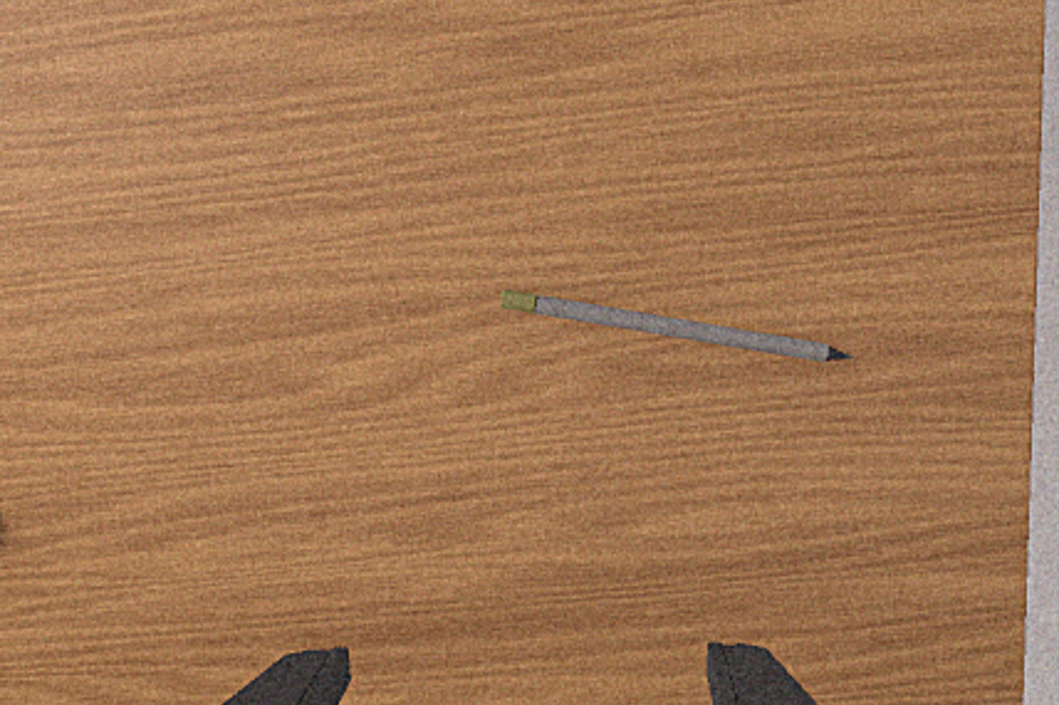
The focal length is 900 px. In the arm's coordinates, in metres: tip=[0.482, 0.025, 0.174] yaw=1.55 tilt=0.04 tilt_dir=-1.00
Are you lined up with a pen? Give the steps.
Pen: pixel (669, 327)
Where the gripper would land: (608, 304)
Offset right in the picture ≈ 0.024 m
Offset up in the picture ≈ -0.007 m
Picture right, in the arm's axes = (cos(yaw), sin(yaw)) = (cos(1.55), sin(1.55)) = (0.021, 1.000)
Picture up, in the arm's axes = (-sin(yaw), cos(yaw)) = (-1.000, 0.021)
Move = offset right × picture right + offset up × picture up = 0.024 × (0.021, 1.000) + (-0.007) × (-1.000, 0.021) = (0.008, 0.024) m
Target = tip + move = (0.482, 0.025) + (0.008, 0.024) = (0.490, 0.049) m
Distance to move = √(0.008² + 0.024²) = 0.025 m
Lined up (within 0.02 m)? 0.025 ≥ 0.02, so no
